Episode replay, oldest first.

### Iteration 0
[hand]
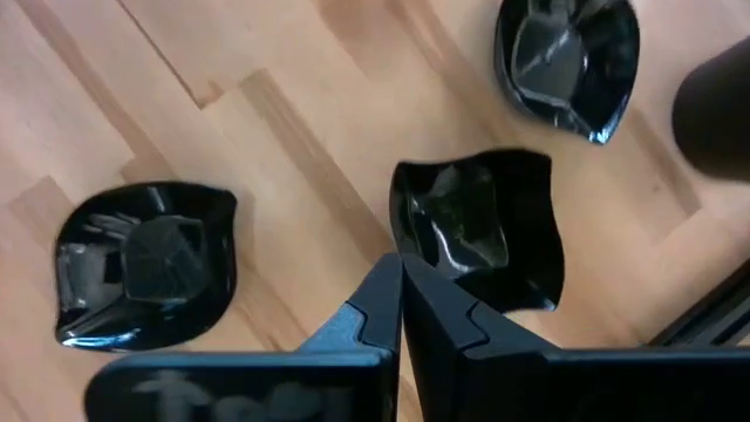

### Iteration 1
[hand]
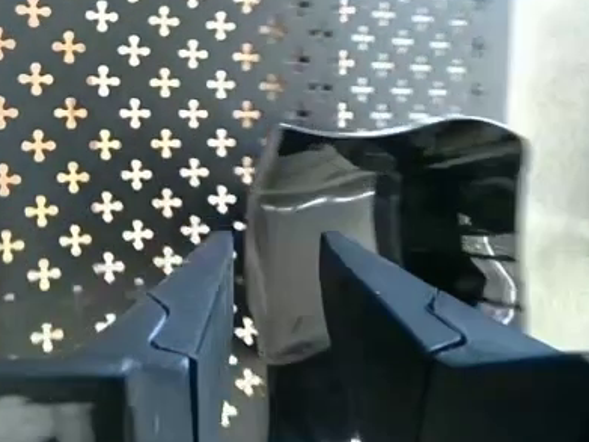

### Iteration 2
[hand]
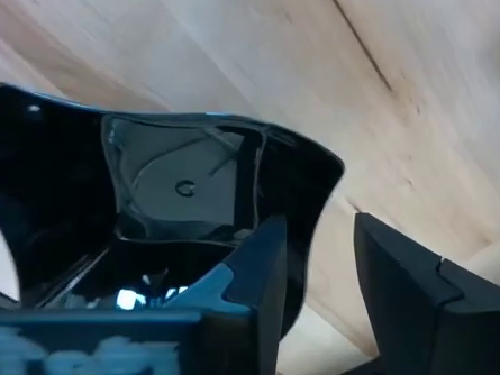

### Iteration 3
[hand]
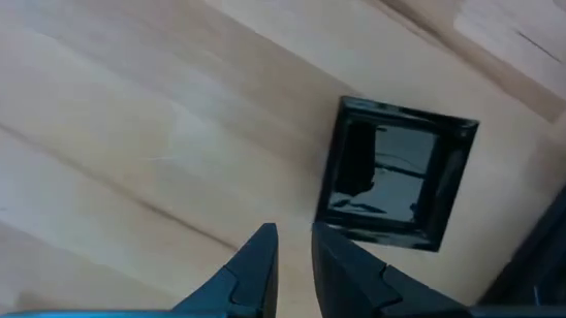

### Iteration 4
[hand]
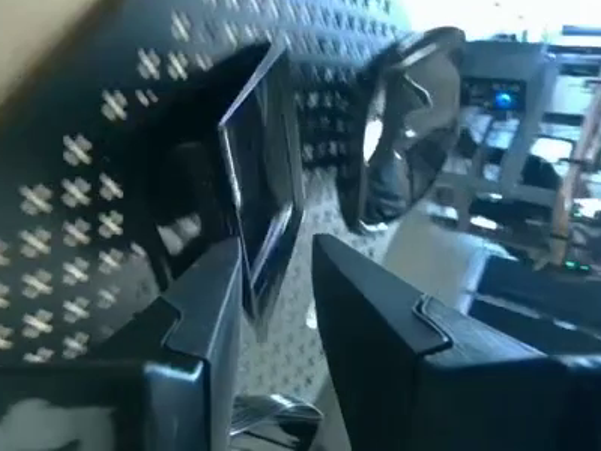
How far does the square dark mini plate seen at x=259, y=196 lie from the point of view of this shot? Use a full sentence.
The square dark mini plate seen at x=259, y=196 lies at roughly 16.1 centimeters from the camera.
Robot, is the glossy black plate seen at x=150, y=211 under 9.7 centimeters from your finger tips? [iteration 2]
yes
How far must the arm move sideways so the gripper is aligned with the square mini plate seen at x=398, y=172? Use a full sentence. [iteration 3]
The lateral shift required before the jaws line up with the square mini plate seen at x=398, y=172 is 4.7 centimeters right.
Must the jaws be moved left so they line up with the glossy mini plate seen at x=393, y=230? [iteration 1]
no
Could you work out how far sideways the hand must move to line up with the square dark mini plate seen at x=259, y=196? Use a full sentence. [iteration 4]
Measured sideways from the fingers, the position of the square dark mini plate seen at x=259, y=196 is 0.4 centimeters left.
